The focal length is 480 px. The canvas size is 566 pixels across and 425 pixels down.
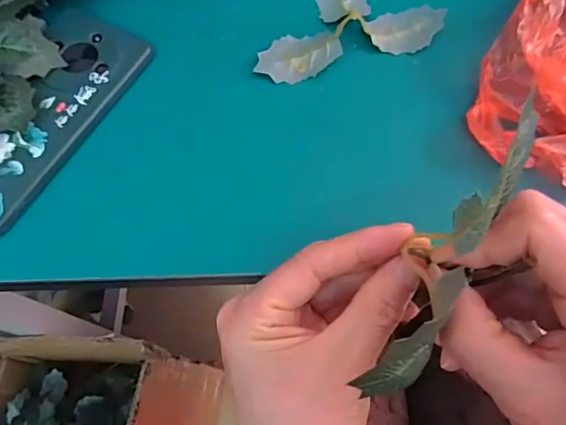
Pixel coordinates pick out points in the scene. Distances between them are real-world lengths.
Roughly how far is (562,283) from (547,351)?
2.8cm

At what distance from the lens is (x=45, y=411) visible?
2.420ft

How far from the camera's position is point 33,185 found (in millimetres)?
313

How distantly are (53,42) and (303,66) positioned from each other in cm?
17.3

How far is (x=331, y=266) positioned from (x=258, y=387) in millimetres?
54

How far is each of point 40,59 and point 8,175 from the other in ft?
0.273

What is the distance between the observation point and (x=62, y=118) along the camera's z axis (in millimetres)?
325

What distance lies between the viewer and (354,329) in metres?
0.187

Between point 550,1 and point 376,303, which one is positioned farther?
point 550,1

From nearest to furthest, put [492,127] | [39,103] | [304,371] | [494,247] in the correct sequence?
[494,247]
[304,371]
[492,127]
[39,103]

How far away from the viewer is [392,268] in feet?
0.623

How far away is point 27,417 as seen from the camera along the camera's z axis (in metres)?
0.746

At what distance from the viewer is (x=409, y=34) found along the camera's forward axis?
0.334 metres

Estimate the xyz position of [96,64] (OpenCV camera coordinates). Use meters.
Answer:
(-0.129, -0.103, 0.341)

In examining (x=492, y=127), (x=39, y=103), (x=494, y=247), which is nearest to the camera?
(x=494, y=247)

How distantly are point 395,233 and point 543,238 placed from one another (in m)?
0.057

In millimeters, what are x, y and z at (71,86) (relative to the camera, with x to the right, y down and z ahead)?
(-142, -86, 334)

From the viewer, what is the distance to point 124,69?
340 mm

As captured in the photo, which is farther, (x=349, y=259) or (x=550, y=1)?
(x=550, y=1)

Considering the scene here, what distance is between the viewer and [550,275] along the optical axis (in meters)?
0.145

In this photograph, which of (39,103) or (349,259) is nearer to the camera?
(349,259)

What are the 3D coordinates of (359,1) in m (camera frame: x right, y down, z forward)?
(0.059, -0.159, 0.354)

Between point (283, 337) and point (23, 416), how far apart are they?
2.396ft
